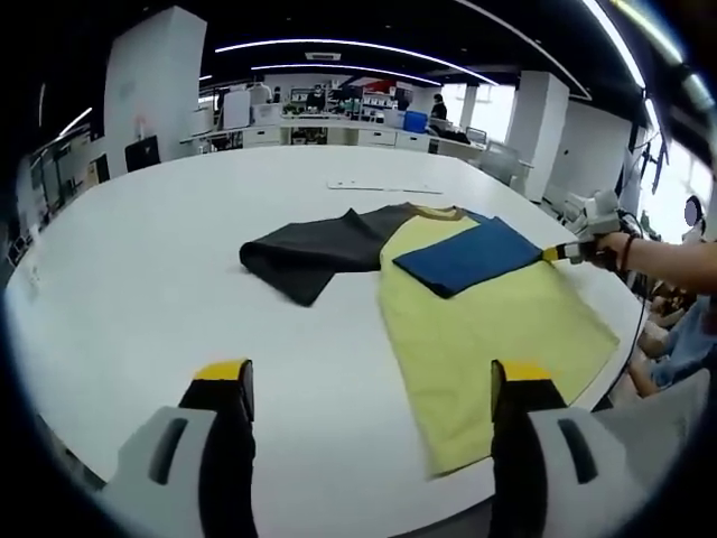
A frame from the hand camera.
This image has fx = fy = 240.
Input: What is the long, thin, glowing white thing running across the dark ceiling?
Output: A strip light
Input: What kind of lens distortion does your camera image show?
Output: Strong fisheye (barrel) distortion
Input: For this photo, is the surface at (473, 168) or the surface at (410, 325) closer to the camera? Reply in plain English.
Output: The closer one is the surface at (410, 325).
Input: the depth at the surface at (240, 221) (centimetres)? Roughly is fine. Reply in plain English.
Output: It's 36 cm away.
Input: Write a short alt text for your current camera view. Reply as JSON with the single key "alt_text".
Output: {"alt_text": "Fisheye view of a shirt with a yellow body and dark and blue sleeves lying on a white table in an office, with gripper jaws in the foreground and another gripper held by a person at the right."}
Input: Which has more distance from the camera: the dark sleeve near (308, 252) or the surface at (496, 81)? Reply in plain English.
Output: The surface at (496, 81) is the more distant one.
